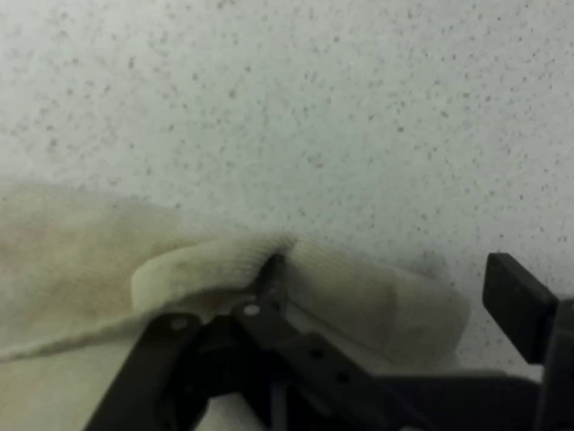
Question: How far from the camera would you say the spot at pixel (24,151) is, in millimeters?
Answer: 149

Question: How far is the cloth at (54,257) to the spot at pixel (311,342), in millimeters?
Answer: 104

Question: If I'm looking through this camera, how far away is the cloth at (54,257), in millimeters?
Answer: 154

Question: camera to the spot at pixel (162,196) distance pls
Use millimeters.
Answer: 160

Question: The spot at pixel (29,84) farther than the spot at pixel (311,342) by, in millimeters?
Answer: 48

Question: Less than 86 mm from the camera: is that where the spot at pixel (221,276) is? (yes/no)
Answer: no

